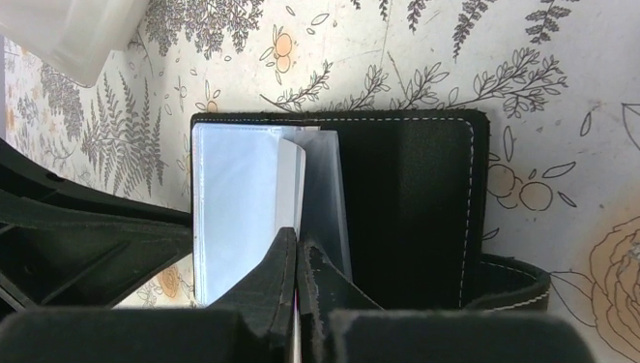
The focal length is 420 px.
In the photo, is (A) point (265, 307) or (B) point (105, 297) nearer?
(A) point (265, 307)

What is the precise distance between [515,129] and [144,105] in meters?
0.234

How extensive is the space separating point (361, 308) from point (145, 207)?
0.569 ft

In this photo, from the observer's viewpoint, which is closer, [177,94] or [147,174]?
[177,94]

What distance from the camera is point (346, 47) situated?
0.157 m

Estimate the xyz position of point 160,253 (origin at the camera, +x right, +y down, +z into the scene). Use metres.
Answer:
(-0.083, 0.037, 0.214)

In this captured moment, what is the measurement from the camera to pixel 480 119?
122mm

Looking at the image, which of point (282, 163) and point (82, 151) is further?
point (82, 151)

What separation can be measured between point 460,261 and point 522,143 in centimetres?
3.8

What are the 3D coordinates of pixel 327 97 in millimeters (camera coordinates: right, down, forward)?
(3, -33, 165)

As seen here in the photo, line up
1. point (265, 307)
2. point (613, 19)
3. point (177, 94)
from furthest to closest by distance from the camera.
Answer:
point (177, 94), point (613, 19), point (265, 307)

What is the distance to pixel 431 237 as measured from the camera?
13.2 cm

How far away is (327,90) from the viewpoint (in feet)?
0.540

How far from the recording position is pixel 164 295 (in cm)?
27.3

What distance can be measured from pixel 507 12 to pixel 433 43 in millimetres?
22

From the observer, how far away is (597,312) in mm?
108

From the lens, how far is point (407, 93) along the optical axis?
0.462 ft

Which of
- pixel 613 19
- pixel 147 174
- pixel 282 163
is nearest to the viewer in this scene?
pixel 613 19

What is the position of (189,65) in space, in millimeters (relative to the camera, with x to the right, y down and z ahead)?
(-73, -65, 231)

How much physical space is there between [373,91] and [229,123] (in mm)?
77

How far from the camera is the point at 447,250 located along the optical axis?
0.129 meters

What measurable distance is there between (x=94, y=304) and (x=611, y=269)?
0.722 ft

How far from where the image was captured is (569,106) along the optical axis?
0.359 feet
